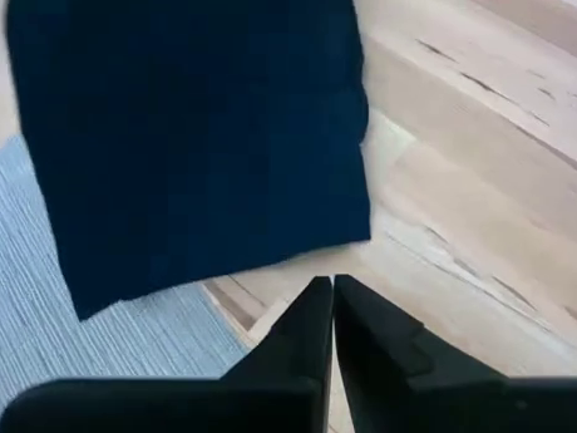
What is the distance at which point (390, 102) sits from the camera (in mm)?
286

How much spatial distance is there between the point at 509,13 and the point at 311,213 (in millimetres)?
194

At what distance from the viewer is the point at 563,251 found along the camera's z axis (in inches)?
9.31

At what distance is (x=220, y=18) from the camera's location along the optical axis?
1.053 ft

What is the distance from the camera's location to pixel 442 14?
0.952 ft

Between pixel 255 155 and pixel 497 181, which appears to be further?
pixel 255 155

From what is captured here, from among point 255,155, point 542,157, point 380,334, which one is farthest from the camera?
point 255,155

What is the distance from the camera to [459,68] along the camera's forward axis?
0.28 metres

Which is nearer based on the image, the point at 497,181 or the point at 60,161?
the point at 497,181

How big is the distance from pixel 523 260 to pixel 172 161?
0.25 metres

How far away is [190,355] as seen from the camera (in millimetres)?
283

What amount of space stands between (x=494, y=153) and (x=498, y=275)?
0.08m

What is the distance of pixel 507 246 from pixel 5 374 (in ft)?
1.26

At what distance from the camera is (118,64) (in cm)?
32.9

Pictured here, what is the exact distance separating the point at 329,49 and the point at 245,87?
0.225 ft

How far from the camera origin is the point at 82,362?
0.30 m

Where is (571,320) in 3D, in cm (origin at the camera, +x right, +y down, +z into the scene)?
(16.1, 5.9, 22.8)

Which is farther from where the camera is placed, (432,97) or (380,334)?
(432,97)

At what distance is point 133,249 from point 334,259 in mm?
154

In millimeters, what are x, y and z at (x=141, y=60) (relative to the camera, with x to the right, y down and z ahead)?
(-119, -125, 327)

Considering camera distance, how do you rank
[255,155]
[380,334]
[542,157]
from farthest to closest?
[255,155], [542,157], [380,334]

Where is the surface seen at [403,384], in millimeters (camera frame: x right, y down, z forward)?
(16, 24, 57)

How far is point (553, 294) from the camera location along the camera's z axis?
9.17 inches
